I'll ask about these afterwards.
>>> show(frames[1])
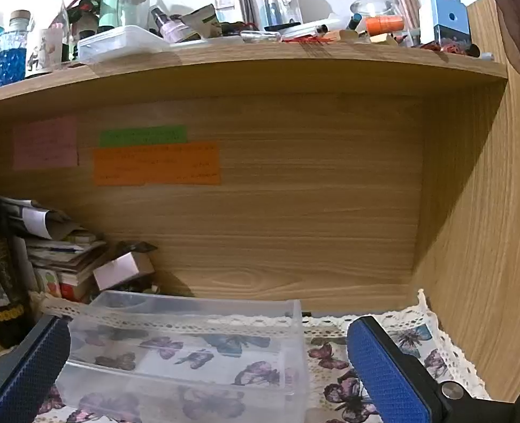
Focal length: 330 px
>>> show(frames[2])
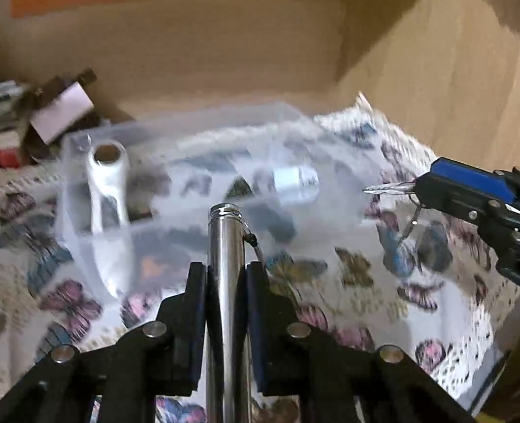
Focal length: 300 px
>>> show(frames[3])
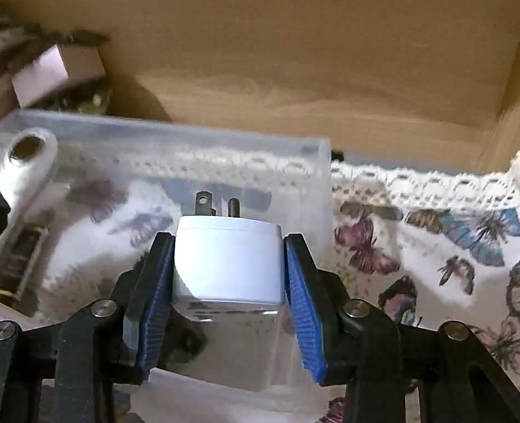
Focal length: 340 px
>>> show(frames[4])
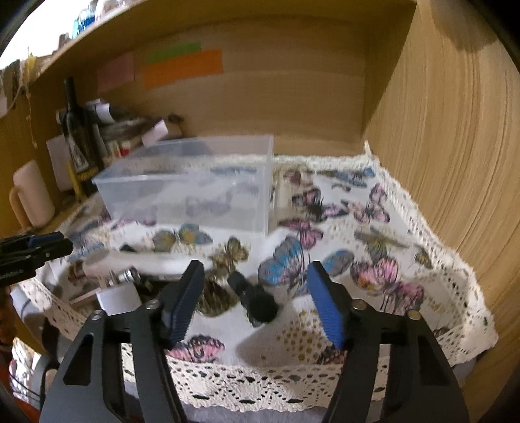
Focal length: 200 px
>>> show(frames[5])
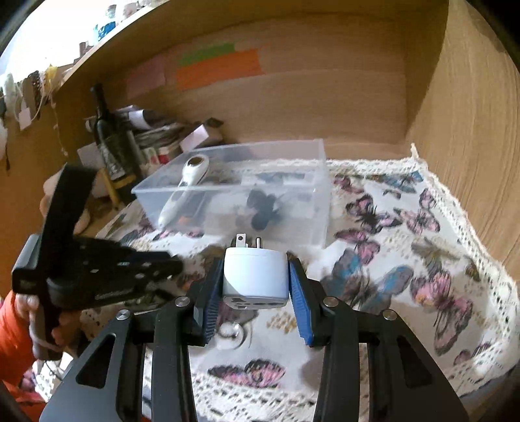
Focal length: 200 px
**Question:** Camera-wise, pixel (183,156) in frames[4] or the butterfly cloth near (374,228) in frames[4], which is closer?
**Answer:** The butterfly cloth near (374,228) in frames[4].

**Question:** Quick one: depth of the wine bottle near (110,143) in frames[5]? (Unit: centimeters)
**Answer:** Approximately 31.0 centimeters.

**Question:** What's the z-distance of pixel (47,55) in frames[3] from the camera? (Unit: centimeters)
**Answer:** Approximately 23.9 centimeters.

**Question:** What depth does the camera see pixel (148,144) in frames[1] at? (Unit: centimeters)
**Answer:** Approximately 47.4 centimeters.

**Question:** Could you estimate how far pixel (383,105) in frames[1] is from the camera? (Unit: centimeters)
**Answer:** Approximately 45.4 centimeters.

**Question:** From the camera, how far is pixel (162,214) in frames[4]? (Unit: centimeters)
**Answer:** Approximately 24.2 centimeters.

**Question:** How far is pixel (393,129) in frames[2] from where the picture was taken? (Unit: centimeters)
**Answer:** Approximately 43.5 centimeters.

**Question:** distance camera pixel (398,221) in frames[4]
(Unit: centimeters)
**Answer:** Approximately 23.8 centimeters.

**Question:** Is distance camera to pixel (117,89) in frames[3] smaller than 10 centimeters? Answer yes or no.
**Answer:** No.

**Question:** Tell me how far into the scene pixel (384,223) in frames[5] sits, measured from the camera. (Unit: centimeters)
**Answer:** Approximately 21.9 centimeters.

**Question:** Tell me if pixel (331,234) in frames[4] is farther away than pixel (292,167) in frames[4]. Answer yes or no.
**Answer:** No.

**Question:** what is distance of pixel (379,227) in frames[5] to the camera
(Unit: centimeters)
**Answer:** Approximately 21.7 centimeters.

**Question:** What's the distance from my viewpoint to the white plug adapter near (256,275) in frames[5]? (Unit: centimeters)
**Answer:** Approximately 10.0 centimeters.

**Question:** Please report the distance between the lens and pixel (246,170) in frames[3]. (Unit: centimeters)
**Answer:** Approximately 29.0 centimeters.

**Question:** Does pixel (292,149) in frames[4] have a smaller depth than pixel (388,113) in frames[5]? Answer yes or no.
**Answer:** No.

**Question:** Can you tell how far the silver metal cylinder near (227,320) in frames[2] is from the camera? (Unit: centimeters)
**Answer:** Approximately 10.2 centimeters.

